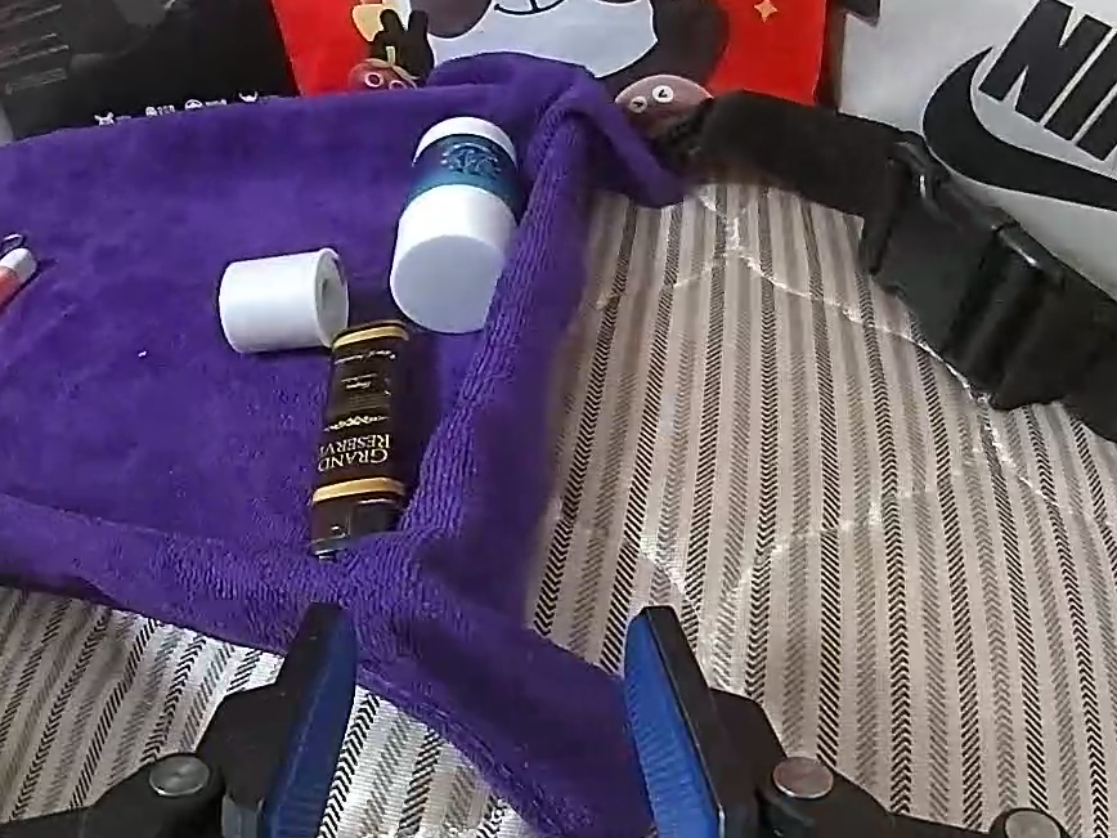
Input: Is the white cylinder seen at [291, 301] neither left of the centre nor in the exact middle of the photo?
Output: no
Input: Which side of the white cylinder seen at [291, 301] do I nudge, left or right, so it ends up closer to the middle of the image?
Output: left
